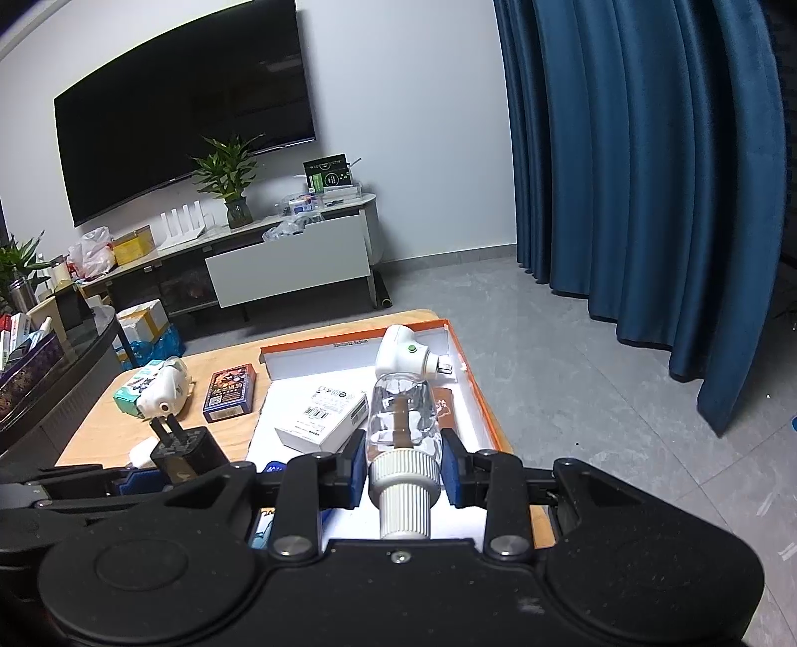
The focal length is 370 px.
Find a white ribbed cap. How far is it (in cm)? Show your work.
Position in the image: (402, 477)
Edges: (369, 493), (439, 493)
Size in the image = 439 - 369 = 70 px
True size ≈ 2.2 cm
Depth = focal length · true size / size in the image = 370 · 2.2 / 70 = 11.6 cm
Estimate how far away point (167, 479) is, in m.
0.156
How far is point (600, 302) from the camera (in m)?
1.214
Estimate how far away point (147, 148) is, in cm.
129.1
